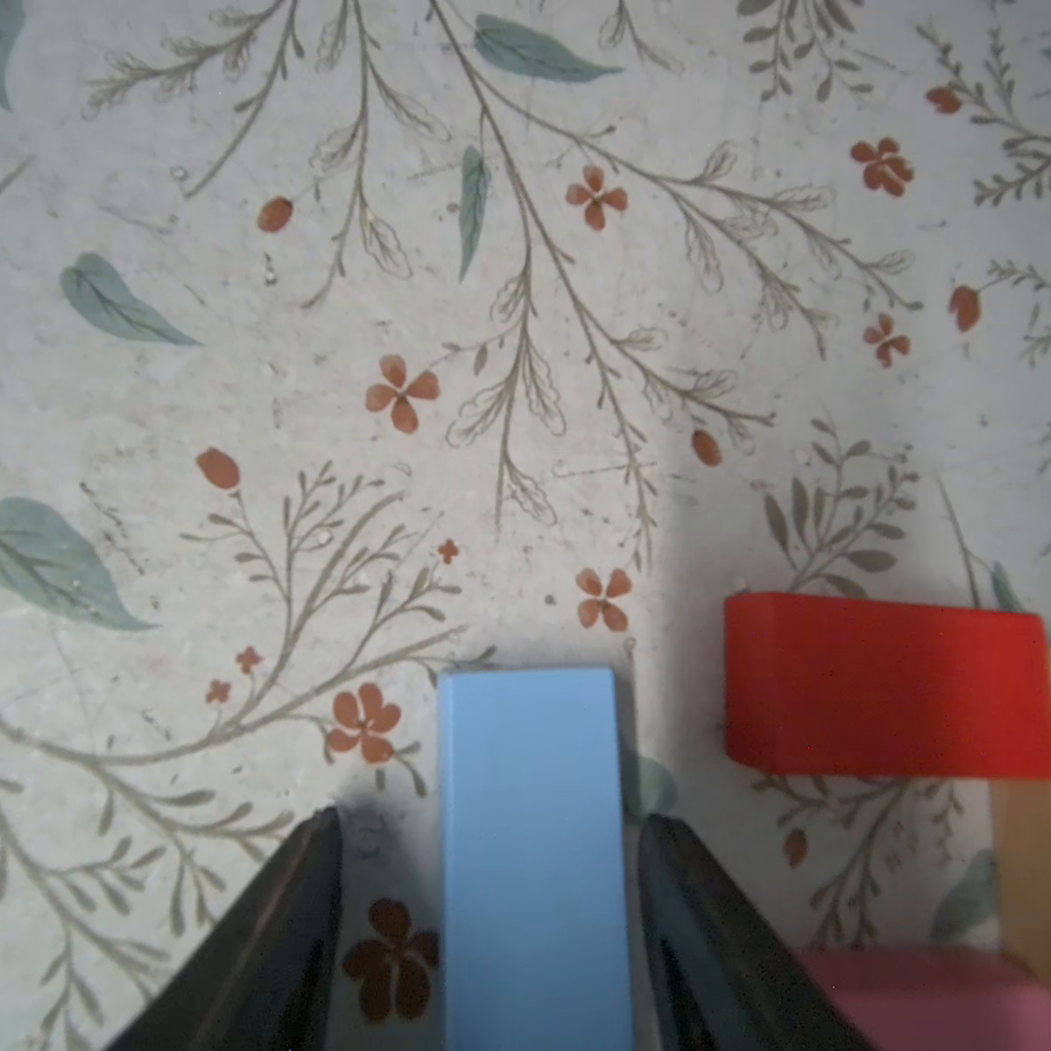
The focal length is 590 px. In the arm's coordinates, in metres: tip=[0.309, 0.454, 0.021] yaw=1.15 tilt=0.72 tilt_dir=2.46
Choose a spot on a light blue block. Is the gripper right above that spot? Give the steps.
Light blue block: pixel (532, 910)
Going straight down, the gripper lands at: (503, 851)
Error right in the image ≈ 0.002 m
Error up in the image ≈ -0.005 m
Image right, in the arm's axes = (cos(yaw), sin(yaw)) = (cos(1.15), sin(1.15)) = (0.408, 0.913)
Image up, in the arm's axes = (-sin(yaw), cos(yaw)) = (-0.913, 0.408)
Move = error right × image right + error up × image up = 0.002 × (0.408, 0.913) + (-0.005) × (-0.913, 0.408) = (0.005, 0.000) m
Target = tip + move = (0.309, 0.454) + (0.005, 0.000) = (0.314, 0.454) m
Length of the move = √(0.005² + 0.000²) = 0.005 m
Lined up (within 0.02 m)? 0.005 < 0.02, so yes
